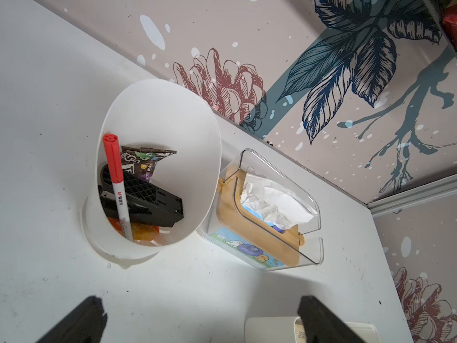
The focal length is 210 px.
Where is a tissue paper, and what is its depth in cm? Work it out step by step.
Position in the image: (266, 197)
Opposite edges: (243, 187), (308, 222)
Apparent span = √((308 - 243)² + (222 - 187)²) = 74 px
Physical span ≈ 11.9 cm
Depth = focal length × physical span / apparent span = 210 × 11.9 / 74 = 33.8 cm
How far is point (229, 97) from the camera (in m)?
0.526
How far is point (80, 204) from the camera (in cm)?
27.3
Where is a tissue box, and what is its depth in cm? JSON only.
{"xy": [232, 227], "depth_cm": 30.4}
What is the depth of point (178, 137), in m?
0.227
